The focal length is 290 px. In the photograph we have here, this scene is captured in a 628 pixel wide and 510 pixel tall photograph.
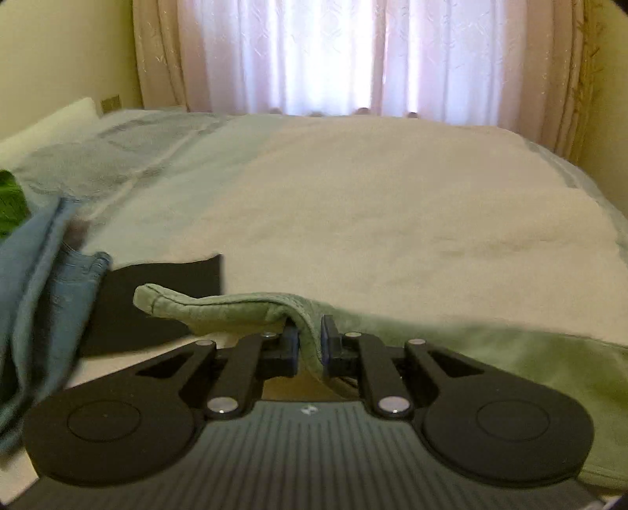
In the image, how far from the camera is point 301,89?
1.20m

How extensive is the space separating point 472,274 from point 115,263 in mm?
521

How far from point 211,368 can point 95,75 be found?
2036 mm

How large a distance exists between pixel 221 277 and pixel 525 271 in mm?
420

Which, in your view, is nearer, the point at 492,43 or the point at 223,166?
the point at 223,166

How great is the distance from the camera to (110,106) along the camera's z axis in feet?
4.50

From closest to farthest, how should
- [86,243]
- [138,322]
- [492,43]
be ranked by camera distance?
[138,322], [86,243], [492,43]

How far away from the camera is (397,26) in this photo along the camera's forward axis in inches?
36.35

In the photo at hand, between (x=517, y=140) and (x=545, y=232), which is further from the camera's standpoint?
(x=517, y=140)

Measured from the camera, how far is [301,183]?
544 mm

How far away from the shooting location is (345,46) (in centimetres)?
103.2

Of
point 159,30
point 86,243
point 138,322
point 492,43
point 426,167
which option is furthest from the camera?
point 159,30

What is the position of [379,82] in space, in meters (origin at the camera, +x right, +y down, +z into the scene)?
(0.308, -0.752, 1.096)

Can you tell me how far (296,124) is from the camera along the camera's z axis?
32.36 inches

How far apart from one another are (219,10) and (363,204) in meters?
1.47

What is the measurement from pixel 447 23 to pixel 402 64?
30.8 cm

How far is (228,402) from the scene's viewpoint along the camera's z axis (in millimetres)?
62

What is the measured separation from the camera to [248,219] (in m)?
0.47

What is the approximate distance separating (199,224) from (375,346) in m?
0.43

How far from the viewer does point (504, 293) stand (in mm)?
308

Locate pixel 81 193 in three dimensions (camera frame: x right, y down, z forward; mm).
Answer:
(-544, -144, 532)

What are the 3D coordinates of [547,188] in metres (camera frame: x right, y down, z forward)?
(0.517, -0.142, 0.466)
